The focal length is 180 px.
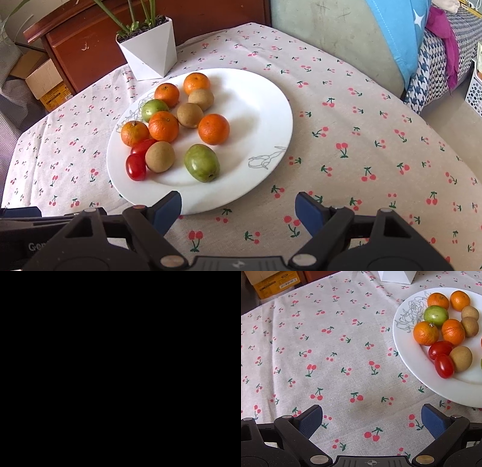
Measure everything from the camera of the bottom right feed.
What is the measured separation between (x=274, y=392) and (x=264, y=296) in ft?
1.20

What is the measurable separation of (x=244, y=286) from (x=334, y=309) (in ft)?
1.02

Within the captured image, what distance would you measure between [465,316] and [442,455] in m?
0.21

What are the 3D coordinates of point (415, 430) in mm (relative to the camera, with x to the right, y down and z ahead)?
(52, 60, 163)

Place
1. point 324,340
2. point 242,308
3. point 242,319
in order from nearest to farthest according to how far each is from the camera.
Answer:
1. point 324,340
2. point 242,319
3. point 242,308

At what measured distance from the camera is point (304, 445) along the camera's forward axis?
7.1cm

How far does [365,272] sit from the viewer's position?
32.3cm

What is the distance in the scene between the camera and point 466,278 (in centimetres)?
29.0

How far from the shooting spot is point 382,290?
28.2 cm

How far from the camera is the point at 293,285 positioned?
0.45 m

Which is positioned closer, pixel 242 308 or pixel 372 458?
pixel 372 458

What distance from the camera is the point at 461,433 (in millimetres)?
75

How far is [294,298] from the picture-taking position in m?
0.30

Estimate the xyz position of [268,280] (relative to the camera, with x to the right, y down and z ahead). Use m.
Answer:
(-0.253, -0.233, 0.396)

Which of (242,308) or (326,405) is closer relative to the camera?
(326,405)

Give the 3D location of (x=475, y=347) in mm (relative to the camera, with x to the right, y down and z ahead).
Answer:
(146, -27, 197)

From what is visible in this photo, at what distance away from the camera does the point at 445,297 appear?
0.717 feet

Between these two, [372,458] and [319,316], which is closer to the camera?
[372,458]

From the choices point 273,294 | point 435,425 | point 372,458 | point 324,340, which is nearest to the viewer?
point 372,458

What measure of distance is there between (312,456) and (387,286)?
0.978 ft

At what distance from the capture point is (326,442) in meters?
0.17

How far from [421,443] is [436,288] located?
0.23 meters

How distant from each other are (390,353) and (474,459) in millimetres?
169
